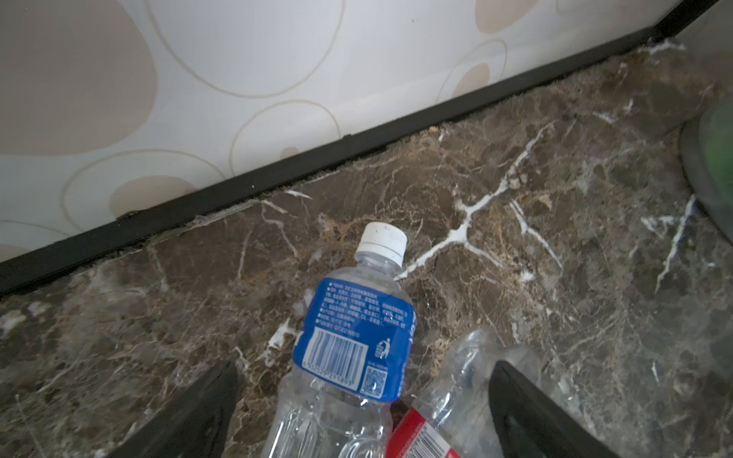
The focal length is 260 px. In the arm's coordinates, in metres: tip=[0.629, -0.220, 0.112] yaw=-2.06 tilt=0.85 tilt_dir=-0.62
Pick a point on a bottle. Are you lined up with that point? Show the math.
Bottle: at (337, 392)
Spot straight below the gripper: (350, 367)
Offset right in the picture: about -0.006 m
Offset up in the picture: about -0.011 m
Picture right, in the arm's axes = (cos(yaw), sin(yaw)) = (cos(-2.06), sin(-2.06)) = (-0.470, -0.883)
Picture up, in the arm's axes = (-sin(yaw), cos(yaw)) = (0.883, -0.470)
Move = offset right * picture right + offset up * picture up = -0.006 * (-0.470, -0.883) + (-0.011) * (0.883, -0.470) = (-0.007, 0.010) m
Goal = tip + move = (0.629, -0.220) + (-0.007, 0.010) = (0.622, -0.210) m
Distance to move = sqrt((-0.007)^2 + 0.010^2) = 0.012 m
Lined up (within 0.02 m)? 0.012 < 0.02, so yes
